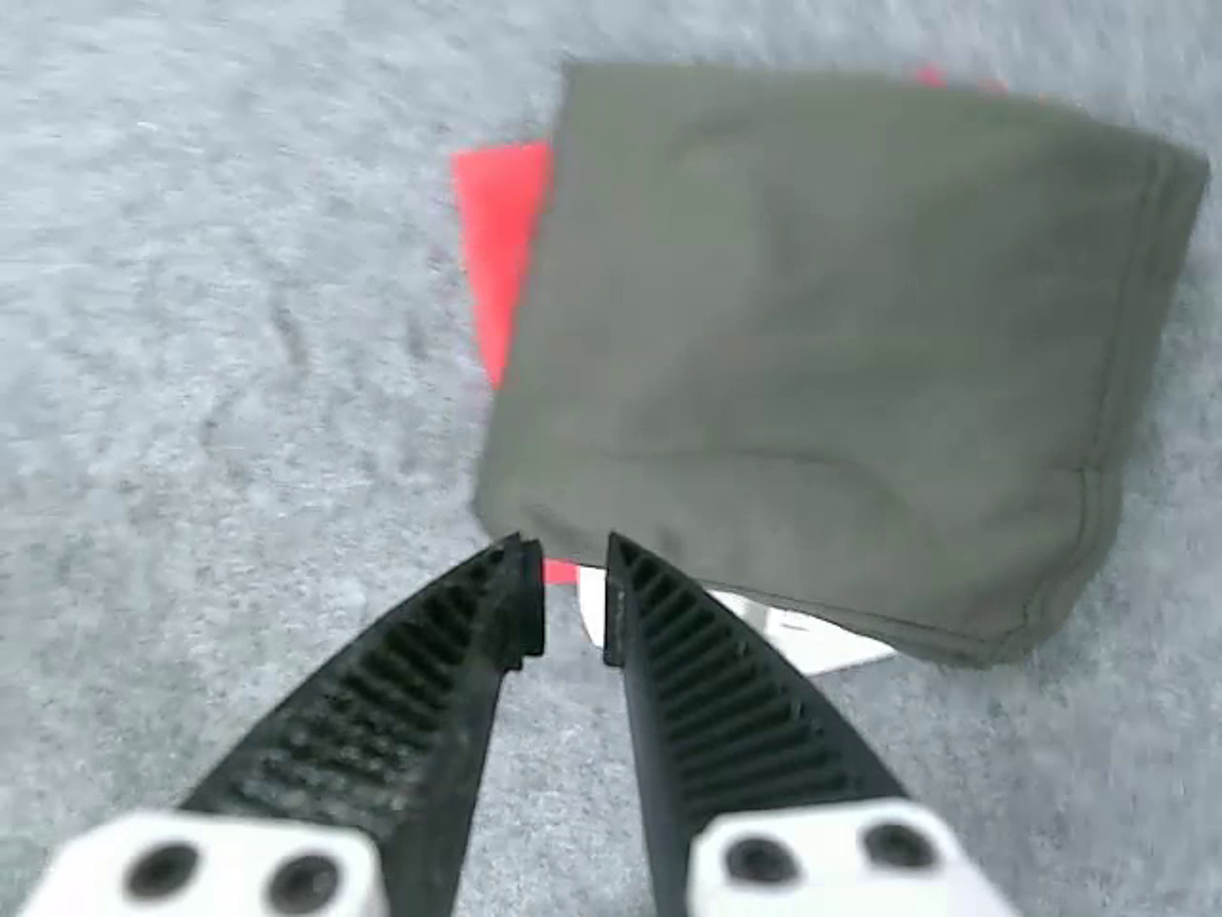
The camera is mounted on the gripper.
In this image, the depth of the folded olive shirt near (821, 325) is roughly 27 centimetres.
In reality, the folded olive shirt near (821, 325) is 19 centimetres wide.
